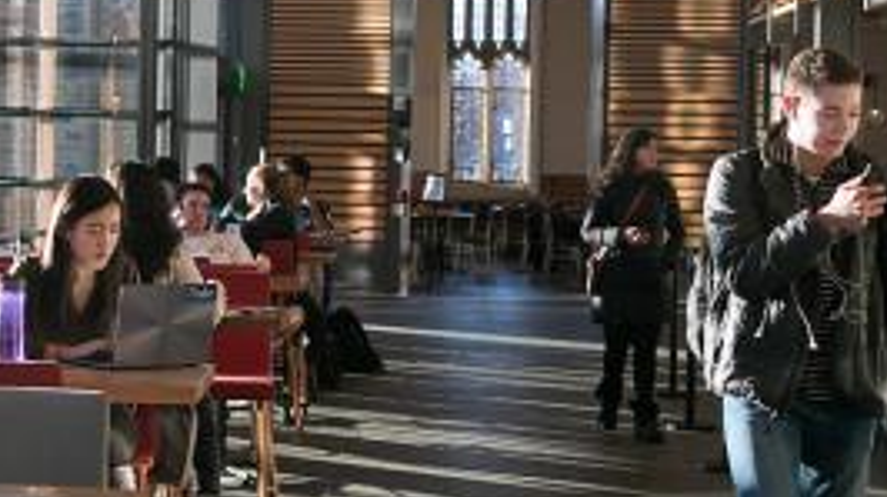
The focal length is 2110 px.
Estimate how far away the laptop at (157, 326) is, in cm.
612.1
